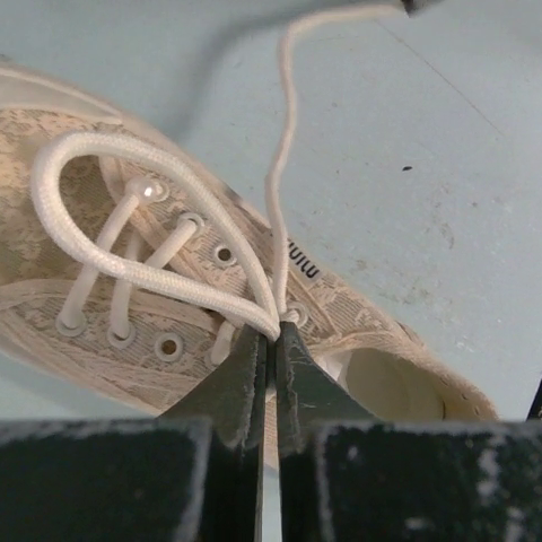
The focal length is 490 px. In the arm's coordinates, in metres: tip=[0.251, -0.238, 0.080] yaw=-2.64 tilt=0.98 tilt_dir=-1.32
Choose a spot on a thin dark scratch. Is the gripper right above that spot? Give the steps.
Thin dark scratch: at (395, 36)
Spot straight below the gripper: (219, 319)
Offset right in the image ≈ 0.095 m
Offset up in the image ≈ 0.149 m
Image right, in the arm's axes = (cos(yaw), sin(yaw)) = (cos(-2.64), sin(-2.64)) = (-0.877, -0.481)
Image up, in the arm's axes = (-sin(yaw), cos(yaw)) = (0.481, -0.877)
Move = offset right · image right + offset up · image up = 0.095 · (-0.877, -0.481) + 0.149 · (0.481, -0.877) = (-0.012, -0.176) m
New position = tip + move = (0.251, -0.238) + (-0.012, -0.176) = (0.239, -0.414) m
Distance to move = √((-0.012)² + (-0.176)²) = 0.176 m
Lined up (within 0.02 m)? 0.176 ≥ 0.02, so no
